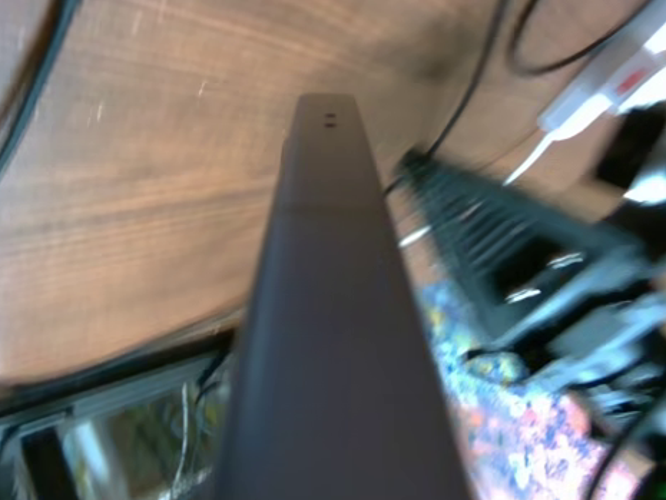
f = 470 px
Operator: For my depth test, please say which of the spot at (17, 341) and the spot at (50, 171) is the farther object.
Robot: The spot at (17, 341).
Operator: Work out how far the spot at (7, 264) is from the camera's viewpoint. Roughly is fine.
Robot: Around 201 mm.
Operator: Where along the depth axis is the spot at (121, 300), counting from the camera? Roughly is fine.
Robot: Around 284 mm.
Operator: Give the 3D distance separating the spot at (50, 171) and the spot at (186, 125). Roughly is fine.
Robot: Around 59 mm.
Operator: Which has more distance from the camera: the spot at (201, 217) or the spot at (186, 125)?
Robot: The spot at (201, 217).
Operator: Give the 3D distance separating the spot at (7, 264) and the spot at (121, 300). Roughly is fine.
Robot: Around 88 mm.
